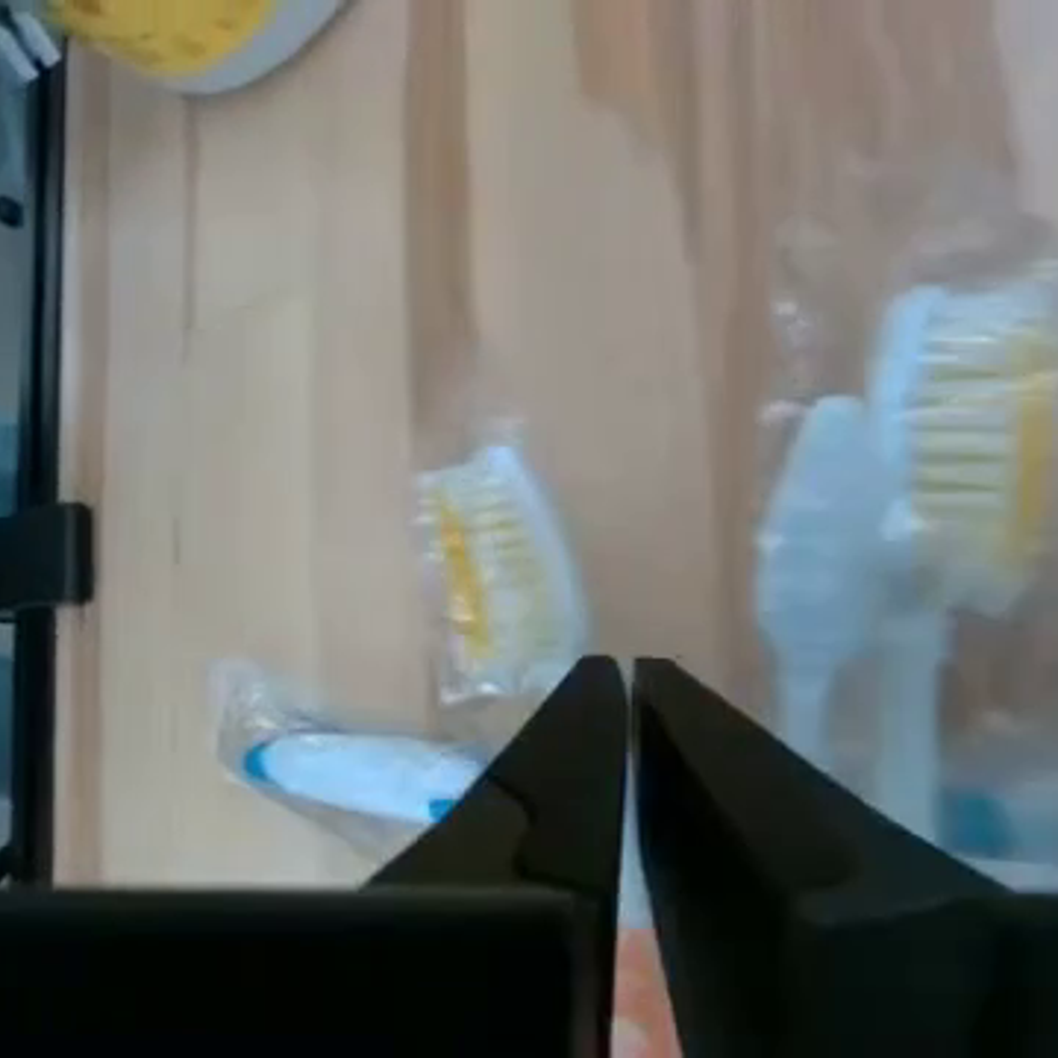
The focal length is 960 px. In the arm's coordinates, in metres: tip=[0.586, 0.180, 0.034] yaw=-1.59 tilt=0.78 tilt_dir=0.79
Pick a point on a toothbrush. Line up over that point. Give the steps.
Toothbrush: at (818, 530)
Going straight down, the gripper lands at: (746, 689)
Offset right in the image ~ 0.014 m
Offset up in the image ~ 0.021 m
Image right, in the arm's axes = (cos(yaw), sin(yaw)) = (cos(-1.59), sin(-1.59)) = (-0.019, -1.000)
Image up, in the arm's axes = (-sin(yaw), cos(yaw)) = (1.000, -0.019)
Move = offset right * image right + offset up * image up = 0.014 * (-0.019, -1.000) + 0.021 * (1.000, -0.019) = (0.021, -0.014) m
New position = tip + move = (0.586, 0.180) + (0.021, -0.014) = (0.607, 0.166) m
Length of the move = sqrt(0.021**2 + (-0.014)**2) = 0.025 m
Lined up already (within 0.02 m)? 0.025 >= 0.02, so no
